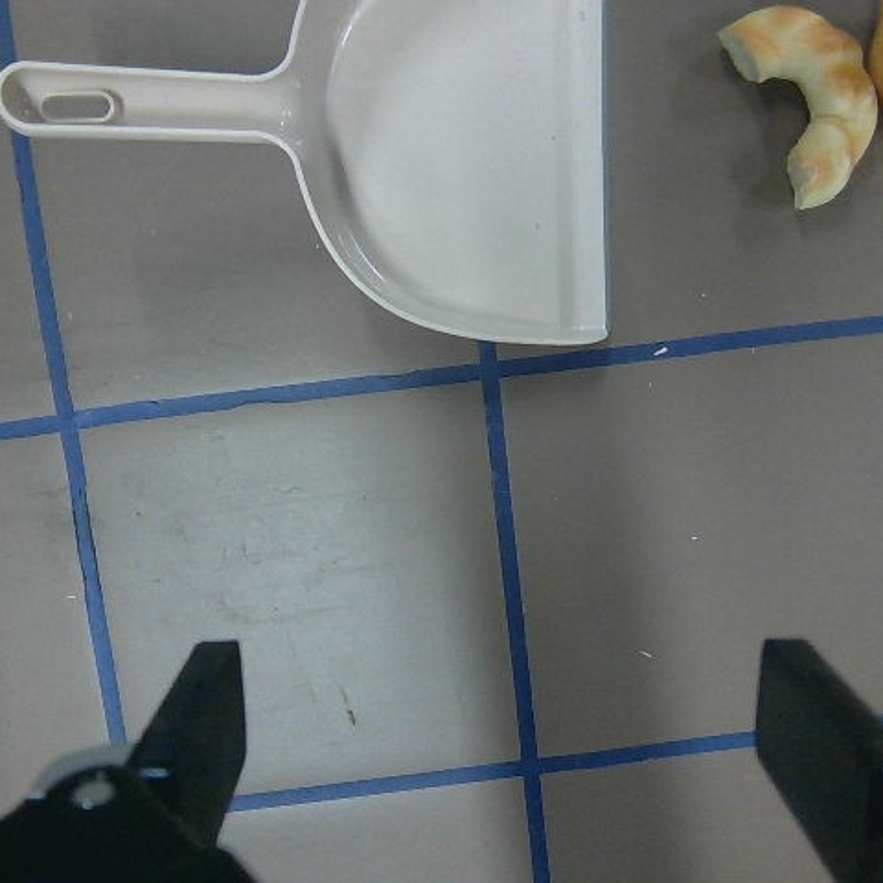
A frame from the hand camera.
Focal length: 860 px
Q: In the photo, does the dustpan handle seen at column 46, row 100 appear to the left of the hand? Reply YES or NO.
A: YES
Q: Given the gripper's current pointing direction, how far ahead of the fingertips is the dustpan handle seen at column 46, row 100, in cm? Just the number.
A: 25.1
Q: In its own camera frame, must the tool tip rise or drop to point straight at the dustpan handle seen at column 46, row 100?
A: up
